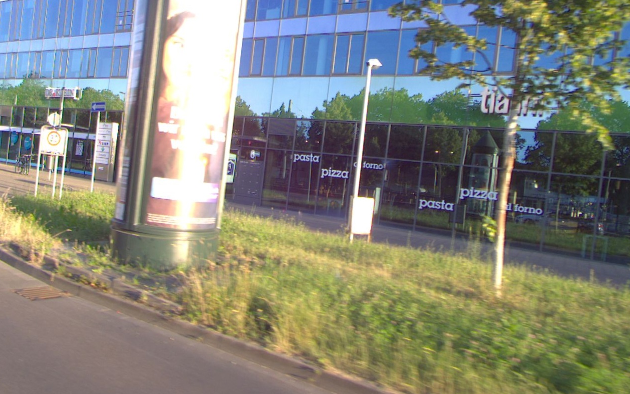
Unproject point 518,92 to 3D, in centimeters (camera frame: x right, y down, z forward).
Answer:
(270, -135, 688)

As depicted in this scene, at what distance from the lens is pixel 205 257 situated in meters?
6.41

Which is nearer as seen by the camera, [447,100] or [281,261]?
[281,261]

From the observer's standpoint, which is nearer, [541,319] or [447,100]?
[541,319]

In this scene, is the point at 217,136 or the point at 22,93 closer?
the point at 217,136

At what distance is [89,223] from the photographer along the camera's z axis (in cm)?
784

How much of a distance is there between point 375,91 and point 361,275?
13.2 m

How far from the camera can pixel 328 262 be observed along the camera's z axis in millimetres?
7900

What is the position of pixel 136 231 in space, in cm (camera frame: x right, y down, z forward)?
(-230, 43, 611)

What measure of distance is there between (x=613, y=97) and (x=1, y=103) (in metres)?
35.2

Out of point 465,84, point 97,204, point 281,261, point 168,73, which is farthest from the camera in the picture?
point 97,204

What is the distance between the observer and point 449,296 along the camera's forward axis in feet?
22.6

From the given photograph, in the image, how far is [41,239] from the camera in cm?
675

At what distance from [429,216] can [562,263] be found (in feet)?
42.7

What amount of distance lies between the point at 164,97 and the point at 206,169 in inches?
41.0

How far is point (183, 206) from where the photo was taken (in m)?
6.21

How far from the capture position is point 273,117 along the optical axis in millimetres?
21157

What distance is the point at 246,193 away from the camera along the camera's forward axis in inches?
857

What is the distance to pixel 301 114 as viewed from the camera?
20531 mm

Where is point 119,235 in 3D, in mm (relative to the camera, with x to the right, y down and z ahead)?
(-2532, 482, 6145)

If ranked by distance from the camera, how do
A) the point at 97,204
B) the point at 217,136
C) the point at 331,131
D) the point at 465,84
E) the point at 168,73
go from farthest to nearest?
the point at 331,131 > the point at 97,204 > the point at 465,84 > the point at 217,136 > the point at 168,73

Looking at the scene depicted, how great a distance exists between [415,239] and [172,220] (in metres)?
11.2

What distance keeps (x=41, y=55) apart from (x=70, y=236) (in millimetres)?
27050
